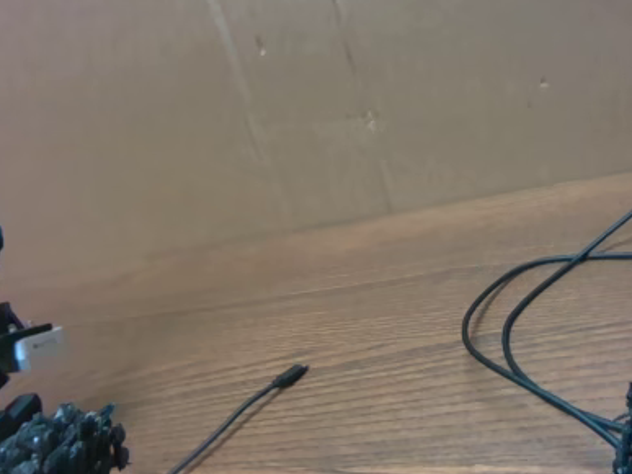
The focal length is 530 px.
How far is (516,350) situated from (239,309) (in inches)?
11.57

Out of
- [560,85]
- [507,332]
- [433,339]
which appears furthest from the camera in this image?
[560,85]

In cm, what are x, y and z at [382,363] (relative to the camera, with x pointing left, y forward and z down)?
(-5.2, 40.1, 9.7)

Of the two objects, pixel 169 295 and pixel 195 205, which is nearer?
pixel 169 295

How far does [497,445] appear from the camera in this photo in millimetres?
298

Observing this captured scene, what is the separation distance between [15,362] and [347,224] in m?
0.388

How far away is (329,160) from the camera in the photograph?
0.652 m

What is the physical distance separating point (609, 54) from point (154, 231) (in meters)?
0.618

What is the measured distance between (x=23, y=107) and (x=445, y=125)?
1.855 feet

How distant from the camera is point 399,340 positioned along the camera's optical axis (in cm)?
41.9

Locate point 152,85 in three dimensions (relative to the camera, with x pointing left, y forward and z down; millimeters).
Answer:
(200, 680, -187)

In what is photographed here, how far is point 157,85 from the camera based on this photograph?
67.7cm

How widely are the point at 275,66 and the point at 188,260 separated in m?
0.284

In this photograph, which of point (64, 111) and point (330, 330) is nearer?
point (330, 330)

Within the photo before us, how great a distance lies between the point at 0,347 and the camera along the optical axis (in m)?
0.389

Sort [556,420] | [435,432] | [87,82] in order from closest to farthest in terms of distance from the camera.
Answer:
[556,420] → [435,432] → [87,82]

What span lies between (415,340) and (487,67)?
0.312 meters

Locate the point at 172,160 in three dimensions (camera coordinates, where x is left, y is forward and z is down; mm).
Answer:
(187, 720, -100)

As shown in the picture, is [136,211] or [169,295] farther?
[136,211]

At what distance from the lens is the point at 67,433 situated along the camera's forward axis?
8.6 cm

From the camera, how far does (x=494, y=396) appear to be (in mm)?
333

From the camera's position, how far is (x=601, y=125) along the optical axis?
537 mm

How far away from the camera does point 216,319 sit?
556mm
